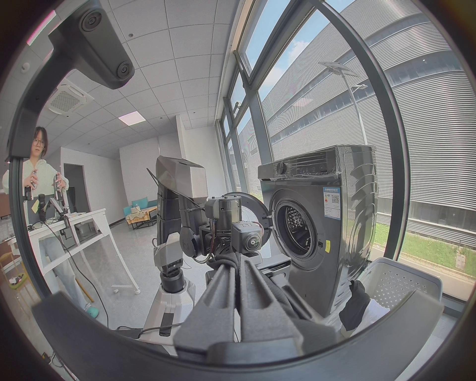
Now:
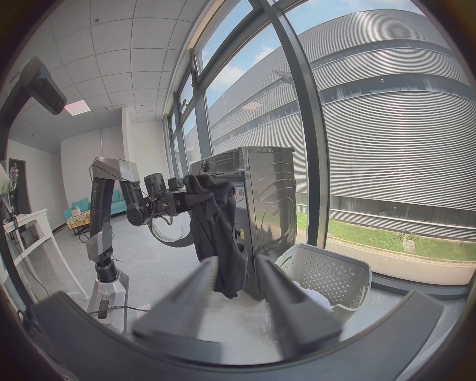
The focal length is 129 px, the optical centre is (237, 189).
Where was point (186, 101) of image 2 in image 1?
[238, 103]
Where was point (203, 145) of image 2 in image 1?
[262, 146]
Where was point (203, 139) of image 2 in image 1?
[261, 139]
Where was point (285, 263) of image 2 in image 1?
[364, 279]
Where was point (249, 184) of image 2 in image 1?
[345, 189]
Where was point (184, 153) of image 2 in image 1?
[239, 155]
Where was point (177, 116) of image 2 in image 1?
[230, 119]
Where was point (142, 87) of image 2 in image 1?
[193, 95]
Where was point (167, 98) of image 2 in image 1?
[218, 103]
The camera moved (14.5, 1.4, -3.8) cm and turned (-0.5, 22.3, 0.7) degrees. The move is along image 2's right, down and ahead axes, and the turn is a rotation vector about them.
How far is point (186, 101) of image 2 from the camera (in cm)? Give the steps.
In image 1: (238, 103)
Lens distortion: too large to triangulate
Depth ≈ 219.6 cm
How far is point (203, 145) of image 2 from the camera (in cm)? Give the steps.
In image 1: (262, 146)
Lens distortion: small
Without the rotation = (262, 146) rotated by (0.5, -22.3, -0.7) degrees = (211, 145)
Parallax in x = 211 - 203 = 8 px, too small to triangulate
Depth ≈ 178.9 cm
